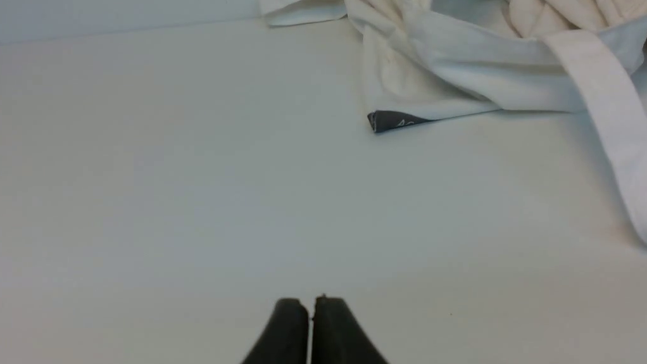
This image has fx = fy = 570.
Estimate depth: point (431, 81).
approx. 431mm
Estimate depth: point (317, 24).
approx. 552mm
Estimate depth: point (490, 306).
approx. 290mm
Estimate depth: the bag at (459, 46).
approx. 383mm
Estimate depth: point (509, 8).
approx. 512mm
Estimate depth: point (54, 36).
approx. 557mm
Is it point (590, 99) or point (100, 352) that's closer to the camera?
point (100, 352)
